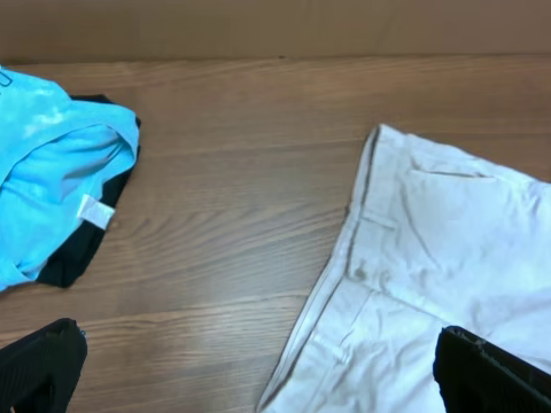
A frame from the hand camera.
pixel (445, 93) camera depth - 65.8 cm
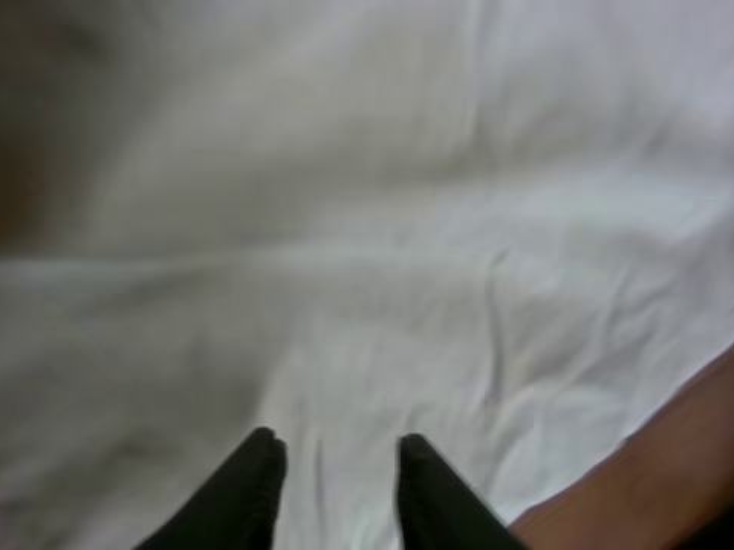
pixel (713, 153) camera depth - 25.0 cm
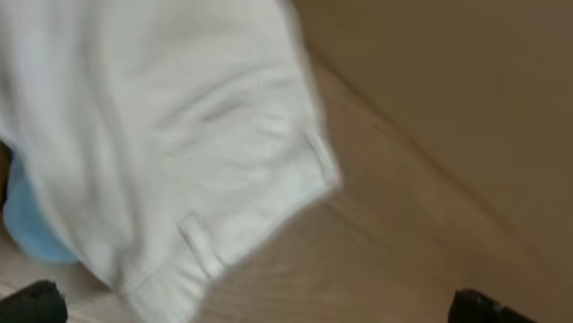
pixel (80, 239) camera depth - 22.6 cm
